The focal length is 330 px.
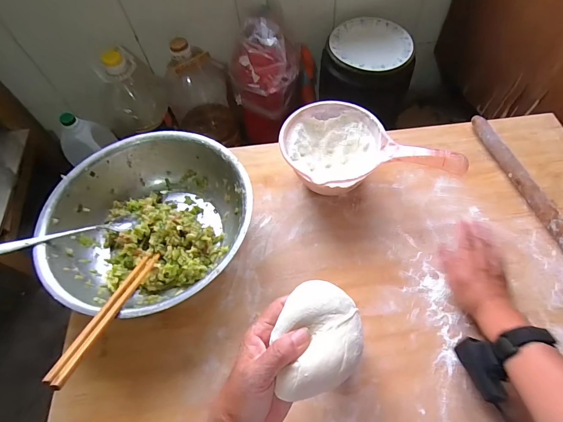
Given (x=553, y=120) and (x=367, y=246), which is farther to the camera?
(x=553, y=120)

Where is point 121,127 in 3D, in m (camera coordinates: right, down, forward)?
(-0.409, -0.217, 0.893)

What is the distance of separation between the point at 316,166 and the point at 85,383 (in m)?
0.43

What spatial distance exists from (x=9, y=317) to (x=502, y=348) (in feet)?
3.51

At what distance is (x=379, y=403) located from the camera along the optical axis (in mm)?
395

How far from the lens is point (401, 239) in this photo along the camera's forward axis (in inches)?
19.54

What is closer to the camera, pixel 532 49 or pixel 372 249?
pixel 372 249

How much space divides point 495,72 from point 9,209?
1.14 meters

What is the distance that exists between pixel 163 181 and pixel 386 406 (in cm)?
46.2

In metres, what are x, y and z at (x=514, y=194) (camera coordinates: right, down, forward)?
(0.380, -0.026, 0.511)

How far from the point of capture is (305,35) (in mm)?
857

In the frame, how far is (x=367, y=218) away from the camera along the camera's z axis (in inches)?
20.43

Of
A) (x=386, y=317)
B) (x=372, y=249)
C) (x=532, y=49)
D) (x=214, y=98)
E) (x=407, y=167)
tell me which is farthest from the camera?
(x=214, y=98)

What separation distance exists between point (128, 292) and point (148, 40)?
0.65m

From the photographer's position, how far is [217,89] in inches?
32.68

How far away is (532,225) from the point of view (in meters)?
0.49

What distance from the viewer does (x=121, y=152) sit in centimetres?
52.9

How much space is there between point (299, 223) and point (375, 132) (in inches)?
7.40

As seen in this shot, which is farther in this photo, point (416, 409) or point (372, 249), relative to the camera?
point (372, 249)

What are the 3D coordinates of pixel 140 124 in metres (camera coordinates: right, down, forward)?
(-0.376, -0.234, 0.927)

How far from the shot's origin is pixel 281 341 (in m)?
0.27

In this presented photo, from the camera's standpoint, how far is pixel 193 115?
95.6cm

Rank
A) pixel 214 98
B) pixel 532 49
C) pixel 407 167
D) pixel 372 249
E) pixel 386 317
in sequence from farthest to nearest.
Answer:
pixel 214 98
pixel 532 49
pixel 407 167
pixel 372 249
pixel 386 317
